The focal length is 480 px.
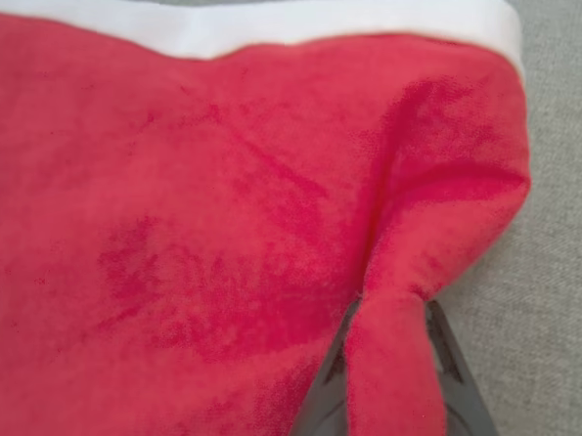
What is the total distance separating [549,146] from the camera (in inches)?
5.38

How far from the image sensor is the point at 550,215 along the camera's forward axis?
0.396 feet

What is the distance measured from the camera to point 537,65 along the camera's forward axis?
163 millimetres

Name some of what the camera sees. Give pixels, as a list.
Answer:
- garment (78, 252)

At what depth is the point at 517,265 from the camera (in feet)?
0.371

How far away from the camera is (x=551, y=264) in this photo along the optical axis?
0.112 metres
